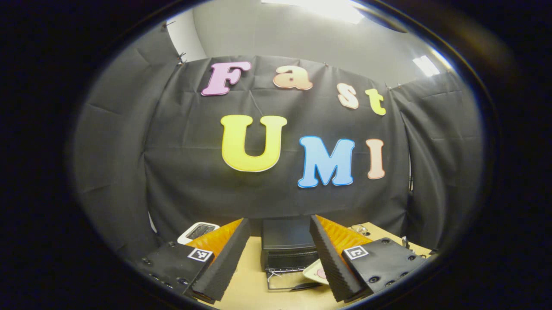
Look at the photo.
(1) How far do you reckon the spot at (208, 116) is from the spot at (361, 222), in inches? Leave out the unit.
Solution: 49.4
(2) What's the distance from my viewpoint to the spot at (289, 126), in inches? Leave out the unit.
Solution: 28.5
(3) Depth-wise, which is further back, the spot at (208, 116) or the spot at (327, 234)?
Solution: spot at (208, 116)
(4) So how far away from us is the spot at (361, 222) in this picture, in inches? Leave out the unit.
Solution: 29.0
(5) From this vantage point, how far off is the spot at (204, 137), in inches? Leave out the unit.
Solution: 25.6
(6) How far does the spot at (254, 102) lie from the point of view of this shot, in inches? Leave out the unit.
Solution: 28.0
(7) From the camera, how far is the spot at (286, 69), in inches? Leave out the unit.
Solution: 29.4
